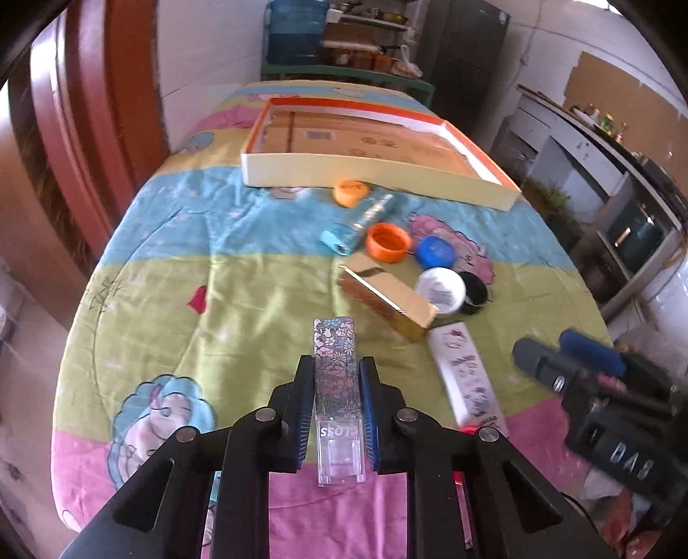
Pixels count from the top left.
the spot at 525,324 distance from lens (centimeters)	16.8
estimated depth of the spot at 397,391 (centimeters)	9.5
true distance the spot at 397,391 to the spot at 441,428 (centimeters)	2.6
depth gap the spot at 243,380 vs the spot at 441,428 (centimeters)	5.2
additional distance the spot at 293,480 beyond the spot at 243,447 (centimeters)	3.8
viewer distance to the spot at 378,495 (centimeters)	9.8
